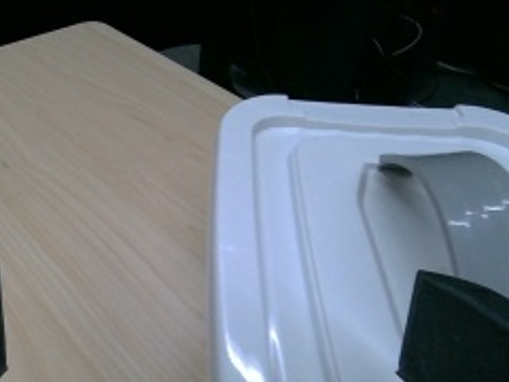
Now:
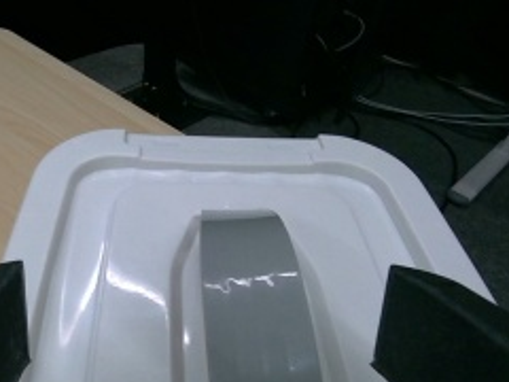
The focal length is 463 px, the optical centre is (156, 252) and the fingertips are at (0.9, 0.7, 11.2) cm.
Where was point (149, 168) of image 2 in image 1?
[311, 128]
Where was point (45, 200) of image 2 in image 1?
[237, 146]
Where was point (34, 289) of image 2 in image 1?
[249, 219]
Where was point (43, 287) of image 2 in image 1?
[256, 217]
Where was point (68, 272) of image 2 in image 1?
[268, 208]
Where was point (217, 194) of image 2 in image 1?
[378, 148]
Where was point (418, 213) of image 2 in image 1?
out of view
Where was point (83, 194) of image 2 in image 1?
[262, 146]
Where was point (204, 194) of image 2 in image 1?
[367, 148]
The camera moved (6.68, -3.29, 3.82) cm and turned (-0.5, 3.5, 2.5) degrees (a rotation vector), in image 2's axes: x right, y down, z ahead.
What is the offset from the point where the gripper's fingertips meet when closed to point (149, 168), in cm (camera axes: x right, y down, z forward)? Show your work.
In image 1: (311, 128)
Lens distortion: small
Corrected for the turn = (311, 128) rotated by (0.5, -3.5, -2.5) degrees = (275, 120)
Shift in x = 275 - 149 = 126 px
Pixels from centre = 275 - 156 = 119 px
Depth = (focal length × move right - pixels from centre × move ahead) / shift = (463 × 6.68 - 119 × 3.82) / 126 = (3092.84 - 454.58) / 126 = 2638.26 / 126 = 20.9 cm
Right of the camera = (x - centre x) × depth / focal length = (149 - 156) × 20.9 / 463 = -0.3 cm
Down from the camera = (y - centre y) × depth / focal length = (168 - 252) × 20.9 / 463 = -3.8 cm
Offset = (right, down, depth) - fingertips = (-0.3, -3.8, 20.9) - (0.9, 0.7, 11.2) = (-1.2, -4.5, 9.7) cm
Between the fingers? no
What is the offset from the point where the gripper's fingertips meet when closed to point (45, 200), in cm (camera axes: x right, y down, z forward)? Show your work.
In image 1: (237, 146)
Lens distortion: small
Corrected for the turn = (237, 146) rotated by (0.5, -3.5, -2.5) degrees = (204, 140)
Shift in x = 204 - 45 = 159 px
Pixels from centre = 204 - 156 = 48 px
Depth = (focal length × move right - pixels from centre × move ahead) / shift = (463 × 6.68 - 48 × 3.82) / 159 = (3092.84 - 183.36) / 159 = 2909.48 / 159 = 18.3 cm
Right of the camera = (x - centre x) × depth / focal length = (45 - 156) × 18.3 / 463 = -4.4 cm
Down from the camera = (y - centre y) × depth / focal length = (200 - 252) × 18.3 / 463 = -2.1 cm
Offset = (right, down, depth) - fingertips = (-4.4, -2.1, 18.3) - (0.9, 0.7, 11.2) = (-5.3, -2.8, 7.1) cm
Between the fingers? no
